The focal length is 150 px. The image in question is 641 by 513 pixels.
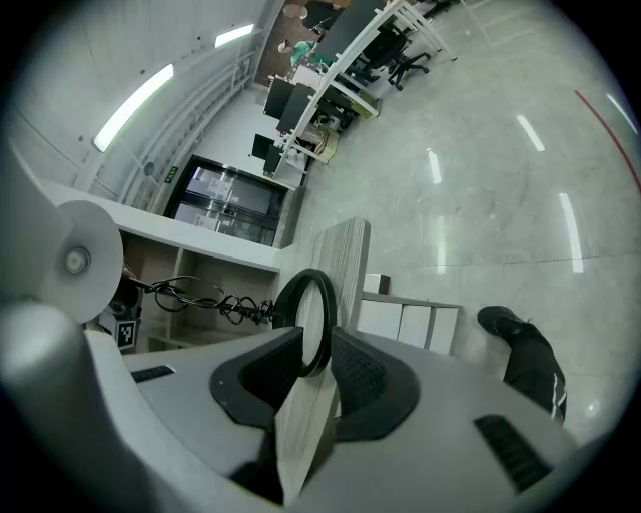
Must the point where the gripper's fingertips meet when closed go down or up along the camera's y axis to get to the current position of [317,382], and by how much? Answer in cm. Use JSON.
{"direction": "down", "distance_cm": 10.4}

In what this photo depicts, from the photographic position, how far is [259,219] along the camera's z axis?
3.043 m

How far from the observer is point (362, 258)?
15.9 centimetres

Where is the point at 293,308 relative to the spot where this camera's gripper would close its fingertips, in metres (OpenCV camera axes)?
(-0.039, 0.040, 0.149)

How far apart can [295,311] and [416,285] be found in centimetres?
76.6

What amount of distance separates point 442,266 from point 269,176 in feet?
11.092

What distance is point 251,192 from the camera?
293.2cm

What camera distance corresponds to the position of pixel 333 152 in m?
2.308

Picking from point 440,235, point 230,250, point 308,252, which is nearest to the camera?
point 308,252

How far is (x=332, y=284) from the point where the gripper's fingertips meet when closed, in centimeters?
8.5

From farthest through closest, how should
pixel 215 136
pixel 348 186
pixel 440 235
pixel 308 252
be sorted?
pixel 215 136 → pixel 348 186 → pixel 440 235 → pixel 308 252

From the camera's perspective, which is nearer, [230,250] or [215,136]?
[230,250]

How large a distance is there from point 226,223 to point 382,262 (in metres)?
2.973

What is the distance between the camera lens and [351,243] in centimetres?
17.6

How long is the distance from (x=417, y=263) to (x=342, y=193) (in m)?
1.285

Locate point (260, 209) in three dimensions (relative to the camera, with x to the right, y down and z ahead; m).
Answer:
(-1.273, -0.970, 3.043)

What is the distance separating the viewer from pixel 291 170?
10.586ft

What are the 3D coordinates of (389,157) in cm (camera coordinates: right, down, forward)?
(63.1, -89.4, 117.6)

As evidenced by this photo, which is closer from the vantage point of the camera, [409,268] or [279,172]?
[409,268]

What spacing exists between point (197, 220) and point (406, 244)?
341.3cm

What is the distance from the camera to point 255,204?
9.813 feet

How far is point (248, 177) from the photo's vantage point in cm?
285.6

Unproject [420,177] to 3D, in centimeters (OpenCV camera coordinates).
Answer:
(68.8, -53.3, 86.4)

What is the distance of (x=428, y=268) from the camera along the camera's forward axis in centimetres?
71.8

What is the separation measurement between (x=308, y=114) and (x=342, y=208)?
1.394 meters

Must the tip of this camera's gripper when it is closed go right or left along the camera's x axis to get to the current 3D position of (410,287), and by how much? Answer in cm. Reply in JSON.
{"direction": "right", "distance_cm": 52.0}

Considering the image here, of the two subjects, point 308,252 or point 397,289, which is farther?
point 397,289
